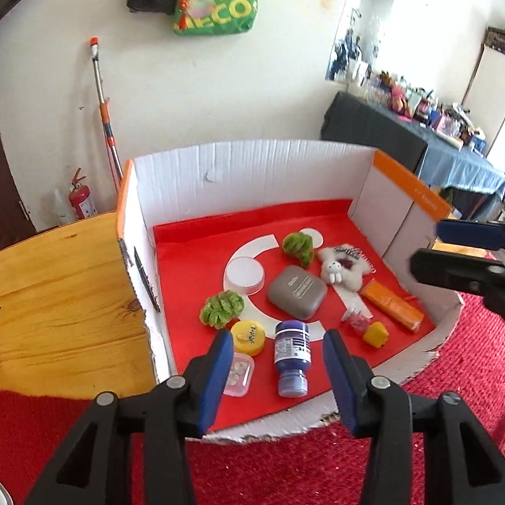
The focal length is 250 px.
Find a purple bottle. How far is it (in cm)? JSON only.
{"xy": [291, 334], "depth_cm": 18.4}
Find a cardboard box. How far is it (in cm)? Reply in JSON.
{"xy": [221, 178], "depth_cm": 23.2}
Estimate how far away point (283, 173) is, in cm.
25.8
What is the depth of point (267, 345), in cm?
20.5
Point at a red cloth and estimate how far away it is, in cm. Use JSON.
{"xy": [312, 473], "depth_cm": 14.2}
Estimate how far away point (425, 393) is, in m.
0.19
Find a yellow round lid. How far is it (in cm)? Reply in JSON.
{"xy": [248, 334], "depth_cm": 19.5}
